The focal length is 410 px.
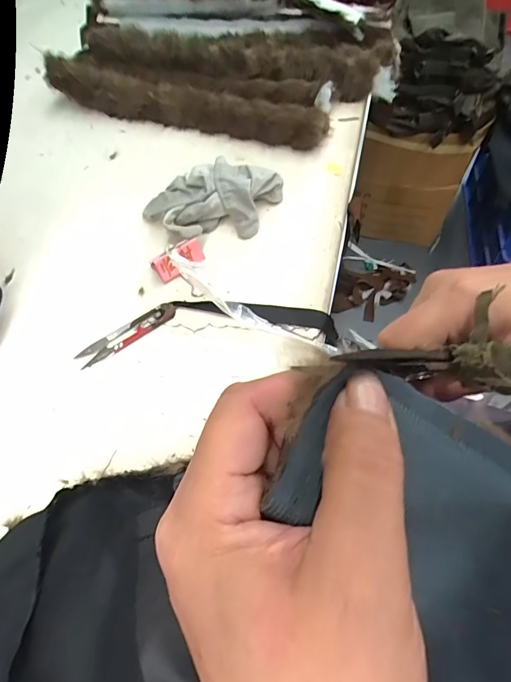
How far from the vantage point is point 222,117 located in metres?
0.523

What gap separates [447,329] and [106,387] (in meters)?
0.288

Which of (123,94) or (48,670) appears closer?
(48,670)

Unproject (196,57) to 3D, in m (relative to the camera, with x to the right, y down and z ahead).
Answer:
(-0.082, -0.390, 0.562)

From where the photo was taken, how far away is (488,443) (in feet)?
0.419

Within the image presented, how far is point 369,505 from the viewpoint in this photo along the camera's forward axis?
97 millimetres

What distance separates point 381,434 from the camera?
4.18 inches

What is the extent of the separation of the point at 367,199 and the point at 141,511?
131.5 cm

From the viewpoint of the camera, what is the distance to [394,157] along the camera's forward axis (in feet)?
3.815

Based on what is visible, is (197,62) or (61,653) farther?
(197,62)

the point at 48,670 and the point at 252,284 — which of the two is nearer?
the point at 48,670

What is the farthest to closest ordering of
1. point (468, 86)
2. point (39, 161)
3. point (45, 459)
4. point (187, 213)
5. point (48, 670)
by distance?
point (468, 86) > point (39, 161) > point (187, 213) > point (45, 459) > point (48, 670)

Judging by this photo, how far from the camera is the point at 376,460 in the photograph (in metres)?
0.100

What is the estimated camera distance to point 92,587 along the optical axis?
8.12 inches

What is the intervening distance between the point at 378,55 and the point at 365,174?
0.748m

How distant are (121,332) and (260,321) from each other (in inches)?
5.34

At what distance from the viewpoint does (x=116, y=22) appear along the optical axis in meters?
0.623

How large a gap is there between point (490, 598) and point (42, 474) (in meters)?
0.318

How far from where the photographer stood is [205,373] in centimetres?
37.1

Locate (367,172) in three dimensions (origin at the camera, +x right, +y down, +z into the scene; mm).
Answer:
(339, -511, 1238)

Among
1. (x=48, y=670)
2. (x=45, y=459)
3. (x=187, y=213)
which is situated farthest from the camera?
(x=187, y=213)

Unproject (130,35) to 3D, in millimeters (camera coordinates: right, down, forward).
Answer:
(-170, -413, 551)

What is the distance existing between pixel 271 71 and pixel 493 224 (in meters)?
0.906
